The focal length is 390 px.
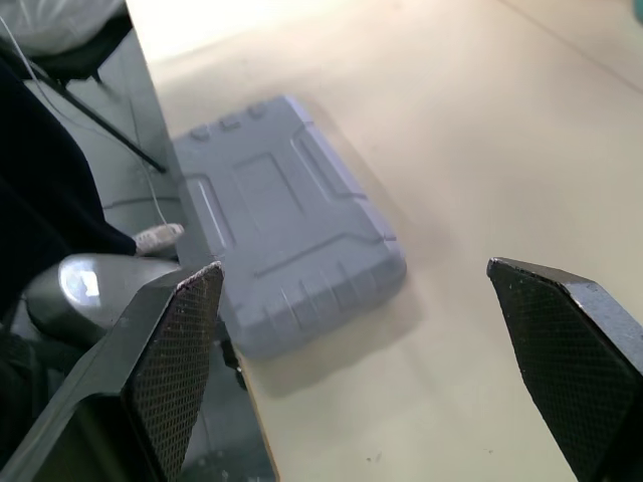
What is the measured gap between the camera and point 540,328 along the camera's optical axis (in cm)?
7.9

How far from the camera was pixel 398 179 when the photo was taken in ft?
0.996

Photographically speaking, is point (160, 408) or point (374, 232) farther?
point (374, 232)

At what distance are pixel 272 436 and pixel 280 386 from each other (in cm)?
2.8

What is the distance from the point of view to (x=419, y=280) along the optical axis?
0.257 m

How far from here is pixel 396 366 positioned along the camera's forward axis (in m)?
0.232

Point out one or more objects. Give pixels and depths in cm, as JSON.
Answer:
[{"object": "case", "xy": [280, 220], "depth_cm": 26.3}]

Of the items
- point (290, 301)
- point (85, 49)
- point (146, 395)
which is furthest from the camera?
point (85, 49)

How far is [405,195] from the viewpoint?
0.966 ft

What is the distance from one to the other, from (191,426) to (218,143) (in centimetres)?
27.0

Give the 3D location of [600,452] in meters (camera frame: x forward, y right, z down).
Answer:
(0.063, 0.045, 0.034)

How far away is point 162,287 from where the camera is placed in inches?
2.95

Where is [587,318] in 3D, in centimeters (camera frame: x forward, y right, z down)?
(6.6, 4.5, 1.3)

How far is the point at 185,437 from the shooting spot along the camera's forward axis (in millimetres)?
71

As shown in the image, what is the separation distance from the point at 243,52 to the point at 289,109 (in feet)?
0.590

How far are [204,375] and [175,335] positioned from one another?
0.059ft

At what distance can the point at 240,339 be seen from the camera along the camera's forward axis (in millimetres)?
228

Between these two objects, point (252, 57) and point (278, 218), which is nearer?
point (278, 218)
